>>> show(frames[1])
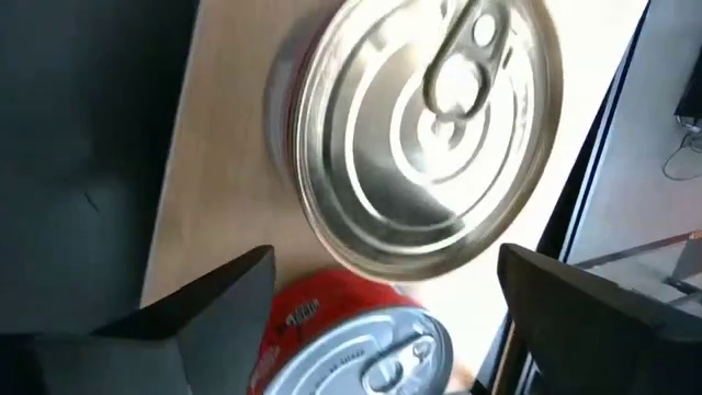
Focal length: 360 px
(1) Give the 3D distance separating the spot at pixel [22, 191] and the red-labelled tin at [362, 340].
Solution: About 14 centimetres
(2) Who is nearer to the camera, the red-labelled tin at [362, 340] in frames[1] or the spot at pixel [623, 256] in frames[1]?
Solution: The red-labelled tin at [362, 340] in frames[1]
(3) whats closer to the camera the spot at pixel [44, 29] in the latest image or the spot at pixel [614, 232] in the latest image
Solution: The spot at pixel [44, 29] in the latest image
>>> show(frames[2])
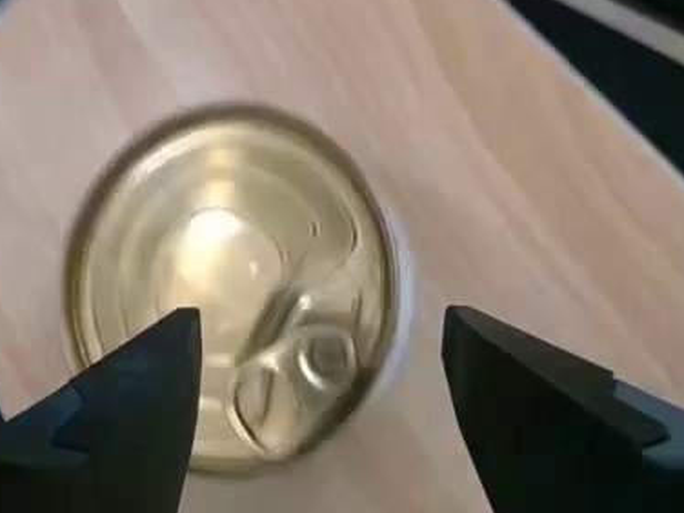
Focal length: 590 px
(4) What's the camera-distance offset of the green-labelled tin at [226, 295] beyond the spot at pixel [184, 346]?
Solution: About 5 centimetres
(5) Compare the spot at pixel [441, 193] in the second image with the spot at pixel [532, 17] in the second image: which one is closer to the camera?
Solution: The spot at pixel [441, 193] in the second image
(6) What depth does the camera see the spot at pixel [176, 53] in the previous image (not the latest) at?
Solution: About 14 centimetres
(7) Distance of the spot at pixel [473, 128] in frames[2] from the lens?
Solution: About 16 centimetres
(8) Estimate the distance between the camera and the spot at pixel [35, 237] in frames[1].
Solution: About 14 centimetres
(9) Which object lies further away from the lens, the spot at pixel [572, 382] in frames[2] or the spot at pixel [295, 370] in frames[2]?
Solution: The spot at pixel [295, 370] in frames[2]
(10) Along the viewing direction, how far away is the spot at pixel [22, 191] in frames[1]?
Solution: About 14 centimetres
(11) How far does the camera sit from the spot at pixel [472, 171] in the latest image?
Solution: About 16 centimetres
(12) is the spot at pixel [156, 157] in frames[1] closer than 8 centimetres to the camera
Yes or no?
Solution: No
